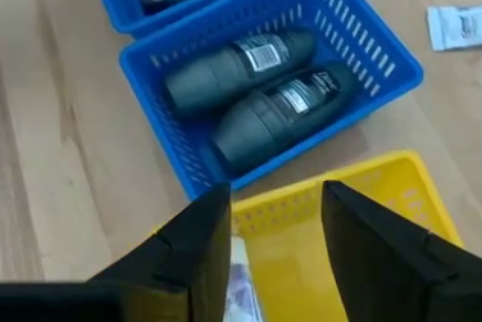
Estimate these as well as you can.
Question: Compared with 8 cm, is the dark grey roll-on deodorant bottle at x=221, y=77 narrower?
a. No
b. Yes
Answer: b

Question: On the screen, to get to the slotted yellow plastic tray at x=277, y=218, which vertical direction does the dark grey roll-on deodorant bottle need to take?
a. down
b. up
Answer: a

